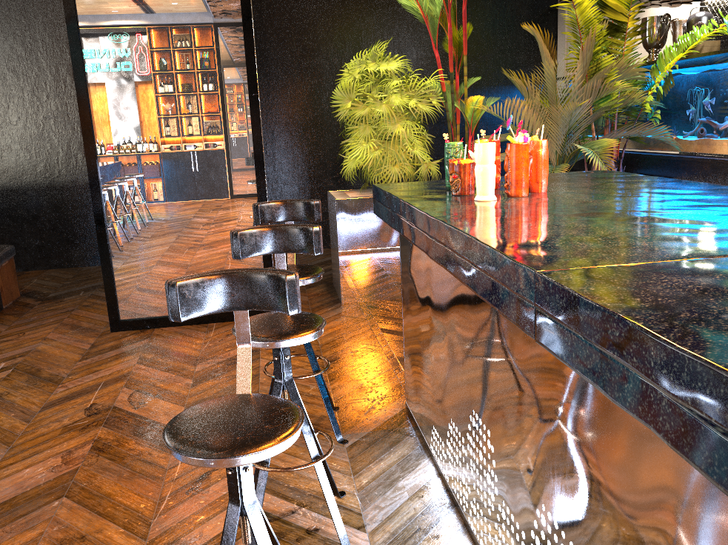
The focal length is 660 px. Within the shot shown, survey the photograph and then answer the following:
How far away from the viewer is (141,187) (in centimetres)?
483

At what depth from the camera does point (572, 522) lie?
1.47 m

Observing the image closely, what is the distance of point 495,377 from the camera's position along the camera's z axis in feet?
6.33

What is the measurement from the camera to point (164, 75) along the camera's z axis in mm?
4684

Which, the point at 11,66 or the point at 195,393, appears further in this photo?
the point at 11,66

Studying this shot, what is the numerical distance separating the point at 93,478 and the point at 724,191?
2.78 meters

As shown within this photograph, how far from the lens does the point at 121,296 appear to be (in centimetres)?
497

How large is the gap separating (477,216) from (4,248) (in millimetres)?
5420

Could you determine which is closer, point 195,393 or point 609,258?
point 609,258

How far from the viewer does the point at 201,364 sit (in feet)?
13.8

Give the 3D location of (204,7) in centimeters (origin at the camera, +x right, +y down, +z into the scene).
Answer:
(-112, -186, 463)

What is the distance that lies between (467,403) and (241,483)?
96 cm

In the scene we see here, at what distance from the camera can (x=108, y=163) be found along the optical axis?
15.6 ft

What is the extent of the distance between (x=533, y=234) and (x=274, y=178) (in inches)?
246

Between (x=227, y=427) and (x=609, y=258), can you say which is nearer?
(x=609, y=258)

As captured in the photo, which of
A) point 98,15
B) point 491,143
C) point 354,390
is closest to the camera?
point 491,143

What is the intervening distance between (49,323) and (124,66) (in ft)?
7.10

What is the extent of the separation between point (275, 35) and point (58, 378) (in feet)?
15.4

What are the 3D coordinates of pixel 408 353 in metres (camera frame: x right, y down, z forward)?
(0.22, 0.40, 3.24)

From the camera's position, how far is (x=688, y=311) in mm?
970

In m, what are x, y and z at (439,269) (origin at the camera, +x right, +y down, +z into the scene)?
(0.29, -0.01, 2.49)

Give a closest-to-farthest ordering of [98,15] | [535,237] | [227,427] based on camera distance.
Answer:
[227,427] < [535,237] < [98,15]

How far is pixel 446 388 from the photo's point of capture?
2.52 m
